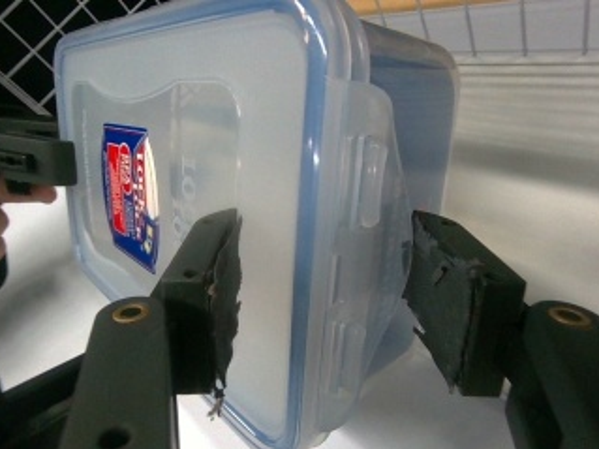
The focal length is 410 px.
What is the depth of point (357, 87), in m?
0.079
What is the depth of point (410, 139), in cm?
11.9
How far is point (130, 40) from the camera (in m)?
0.169
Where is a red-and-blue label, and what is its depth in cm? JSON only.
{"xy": [132, 196], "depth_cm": 19.2}
